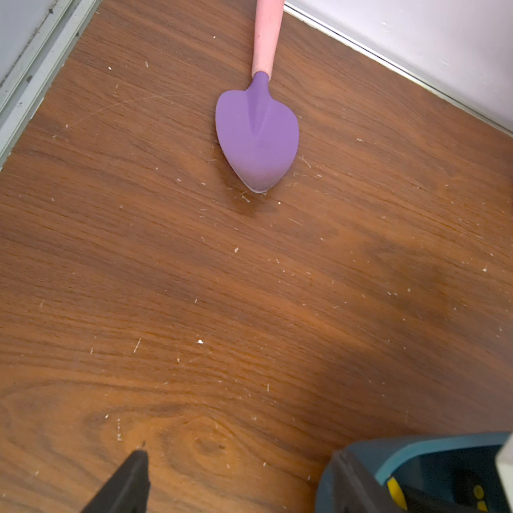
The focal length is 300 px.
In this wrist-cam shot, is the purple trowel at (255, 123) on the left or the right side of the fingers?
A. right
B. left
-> A. right
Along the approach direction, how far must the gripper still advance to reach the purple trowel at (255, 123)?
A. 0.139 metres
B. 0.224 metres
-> B. 0.224 metres
